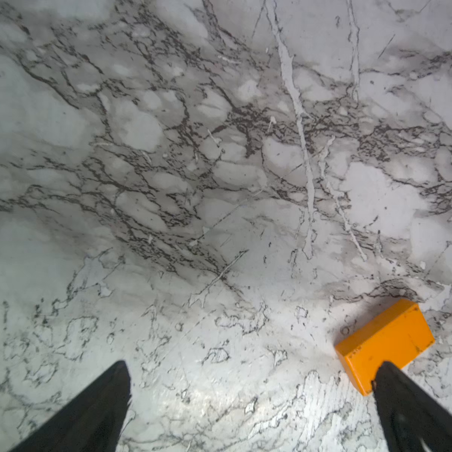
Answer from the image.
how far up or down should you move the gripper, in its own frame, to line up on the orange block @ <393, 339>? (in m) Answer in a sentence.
For the arm to point straight at the orange block @ <393, 339>, its up/down shift in the gripper frame is 0.04 meters down.
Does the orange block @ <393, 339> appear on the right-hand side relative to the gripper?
yes
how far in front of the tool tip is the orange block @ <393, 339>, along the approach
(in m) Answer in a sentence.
Measured along the approach axis, the fingertips are short of the orange block @ <393, 339> by 0.05 meters.
